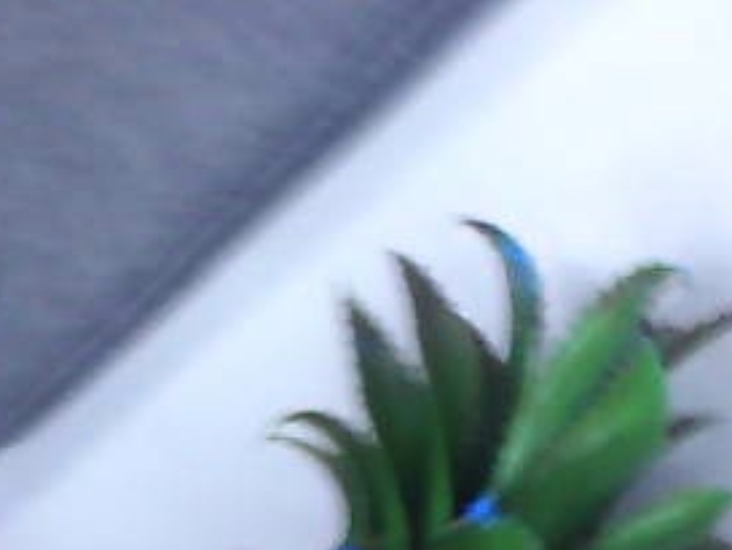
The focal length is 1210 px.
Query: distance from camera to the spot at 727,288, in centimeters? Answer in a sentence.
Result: Along the camera's viewing axis, the spot at 727,288 is 23.8cm out.
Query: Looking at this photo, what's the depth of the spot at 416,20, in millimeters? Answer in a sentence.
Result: Seen from the camera, the spot at 416,20 lies at a depth of 259mm.
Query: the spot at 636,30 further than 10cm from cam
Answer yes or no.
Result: Yes.
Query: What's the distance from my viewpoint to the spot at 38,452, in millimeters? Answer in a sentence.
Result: The spot at 38,452 lies at roughly 381mm from the camera.
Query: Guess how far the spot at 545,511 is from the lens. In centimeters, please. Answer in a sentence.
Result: The depth of the spot at 545,511 is 20.9cm.
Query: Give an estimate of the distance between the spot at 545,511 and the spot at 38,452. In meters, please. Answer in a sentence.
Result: Measured point to point, the spot at 545,511 and the spot at 38,452 are 0.219m apart.
